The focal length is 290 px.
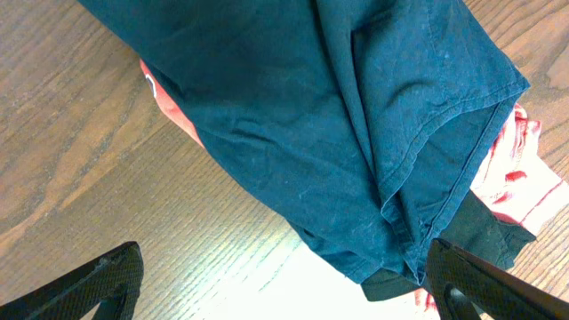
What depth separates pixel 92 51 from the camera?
0.795ft

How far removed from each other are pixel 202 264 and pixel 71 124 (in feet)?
0.53

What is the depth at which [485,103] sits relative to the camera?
0.26 m

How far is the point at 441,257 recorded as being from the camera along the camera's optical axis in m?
0.08

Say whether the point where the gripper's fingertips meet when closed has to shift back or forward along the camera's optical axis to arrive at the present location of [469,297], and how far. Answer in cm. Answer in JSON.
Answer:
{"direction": "back", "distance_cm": 2.4}

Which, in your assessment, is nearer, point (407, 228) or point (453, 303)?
point (453, 303)

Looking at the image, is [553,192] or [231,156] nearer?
[231,156]

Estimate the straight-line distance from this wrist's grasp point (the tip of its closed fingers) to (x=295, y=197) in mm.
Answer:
134

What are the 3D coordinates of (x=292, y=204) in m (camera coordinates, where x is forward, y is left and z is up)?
(0.229, -0.009, -0.036)

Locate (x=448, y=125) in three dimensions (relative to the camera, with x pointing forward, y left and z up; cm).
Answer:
(25.6, -14.9, 3.0)

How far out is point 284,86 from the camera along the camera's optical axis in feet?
0.72

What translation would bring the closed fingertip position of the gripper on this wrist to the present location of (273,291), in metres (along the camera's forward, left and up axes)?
(0.160, 0.007, -0.082)

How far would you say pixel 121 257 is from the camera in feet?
0.28

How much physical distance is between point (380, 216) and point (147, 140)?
206mm

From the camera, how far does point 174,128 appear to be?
0.816 ft

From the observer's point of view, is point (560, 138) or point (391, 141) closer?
point (391, 141)

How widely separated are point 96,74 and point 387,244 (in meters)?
0.28

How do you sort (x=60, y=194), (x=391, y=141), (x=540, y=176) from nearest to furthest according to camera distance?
(x=391, y=141) < (x=60, y=194) < (x=540, y=176)

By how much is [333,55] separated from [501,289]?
18.5 cm

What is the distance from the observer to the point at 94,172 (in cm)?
24.1

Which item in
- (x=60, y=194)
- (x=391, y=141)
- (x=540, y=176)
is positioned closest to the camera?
(x=391, y=141)

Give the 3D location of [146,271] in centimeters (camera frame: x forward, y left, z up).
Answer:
(24.4, 11.6, -9.6)

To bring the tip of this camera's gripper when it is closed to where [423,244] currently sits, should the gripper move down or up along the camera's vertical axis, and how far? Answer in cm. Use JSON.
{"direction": "down", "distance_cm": 2.9}

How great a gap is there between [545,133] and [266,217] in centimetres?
29.0

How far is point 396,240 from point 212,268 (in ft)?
0.52

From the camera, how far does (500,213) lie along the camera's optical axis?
0.27 metres

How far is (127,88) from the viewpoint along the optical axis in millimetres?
245
